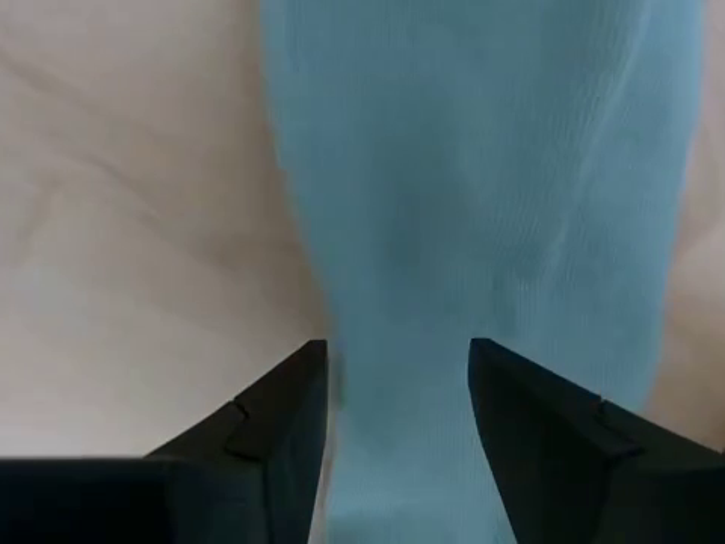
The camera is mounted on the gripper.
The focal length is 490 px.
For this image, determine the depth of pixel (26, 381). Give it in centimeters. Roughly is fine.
11 cm
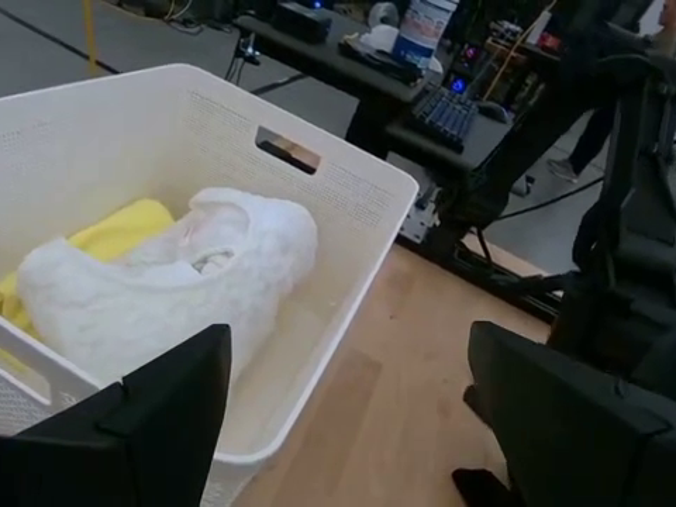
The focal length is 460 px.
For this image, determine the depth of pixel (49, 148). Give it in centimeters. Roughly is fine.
37 cm
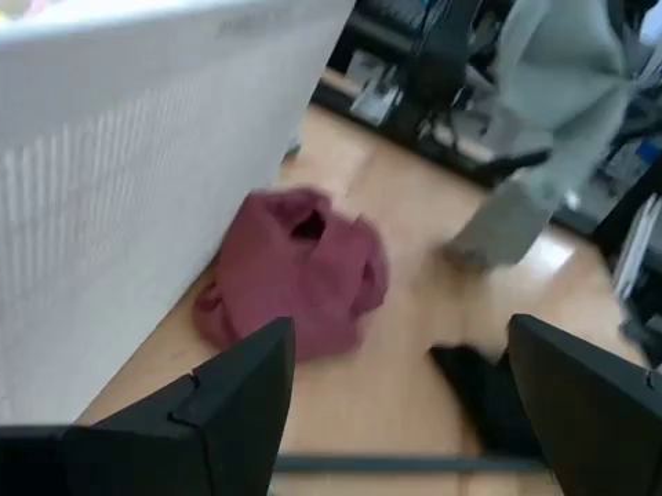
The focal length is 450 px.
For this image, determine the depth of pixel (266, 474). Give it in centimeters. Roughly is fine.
9 cm
